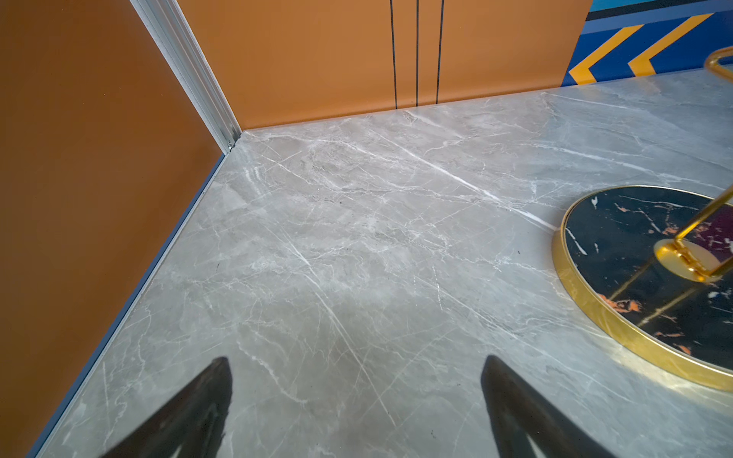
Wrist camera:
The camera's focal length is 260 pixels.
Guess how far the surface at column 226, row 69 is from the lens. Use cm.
It's 45.6 cm away.

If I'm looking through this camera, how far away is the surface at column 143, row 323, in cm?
The camera is 26.0 cm from the surface at column 143, row 323.

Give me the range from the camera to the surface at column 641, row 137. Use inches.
About 11.9 in from the camera.

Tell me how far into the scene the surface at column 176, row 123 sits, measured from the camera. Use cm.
41.6 cm.

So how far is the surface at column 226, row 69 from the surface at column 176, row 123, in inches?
~5.0 in

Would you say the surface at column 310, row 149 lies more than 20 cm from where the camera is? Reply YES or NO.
YES

